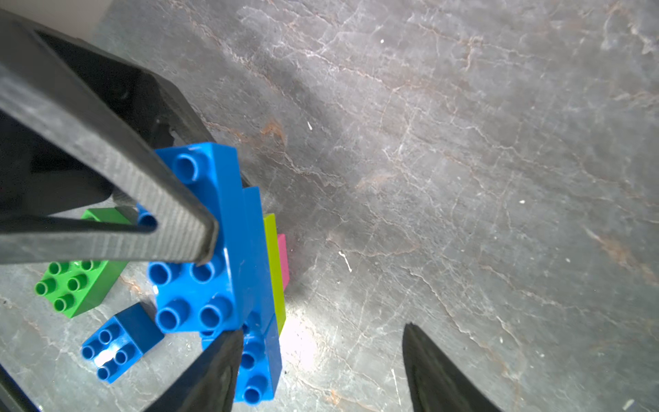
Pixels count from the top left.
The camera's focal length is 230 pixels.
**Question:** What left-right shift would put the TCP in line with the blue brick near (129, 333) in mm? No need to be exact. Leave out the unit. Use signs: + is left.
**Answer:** +131

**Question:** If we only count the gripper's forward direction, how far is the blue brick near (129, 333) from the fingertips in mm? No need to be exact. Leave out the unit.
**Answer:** 39

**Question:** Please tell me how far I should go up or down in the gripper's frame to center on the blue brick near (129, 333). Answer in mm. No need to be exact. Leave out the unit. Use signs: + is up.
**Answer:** -53

